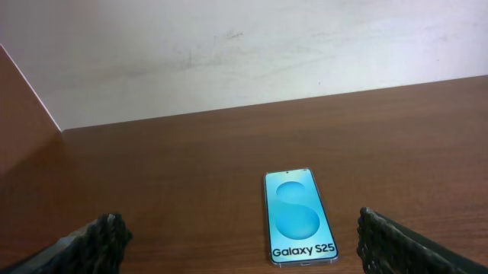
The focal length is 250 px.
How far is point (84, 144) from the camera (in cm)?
58.5
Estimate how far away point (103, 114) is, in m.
0.660
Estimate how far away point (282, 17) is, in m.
0.525
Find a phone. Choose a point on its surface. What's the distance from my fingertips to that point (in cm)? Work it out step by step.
Where the fingertips would meet: pixel (242, 224), depth ≈ 9.5 cm
Phone: pixel (302, 243), depth ≈ 27.0 cm
Ahead = object depth − fingertip depth = 27.0 − 9.5 = 17.5 cm
Right of the fingertips ≈ 6.4 cm
Down from the fingertips ≈ 8.2 cm
Straight-line distance = √(ahead² + right² + down²) = √(17.5² + 6.4² + 8.2²) = 20.4 cm
